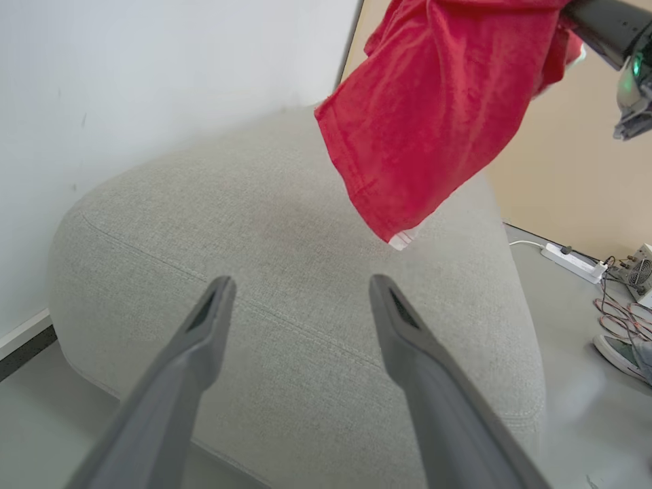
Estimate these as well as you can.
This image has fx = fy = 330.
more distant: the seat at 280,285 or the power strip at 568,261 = the power strip
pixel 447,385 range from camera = 6.9 cm
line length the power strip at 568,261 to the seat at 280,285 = 134.8 cm
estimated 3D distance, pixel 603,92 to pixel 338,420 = 142.3 cm
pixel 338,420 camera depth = 28.1 cm
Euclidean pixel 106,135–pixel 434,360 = 57.0 cm
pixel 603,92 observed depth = 116.1 cm
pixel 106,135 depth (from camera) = 47.5 cm
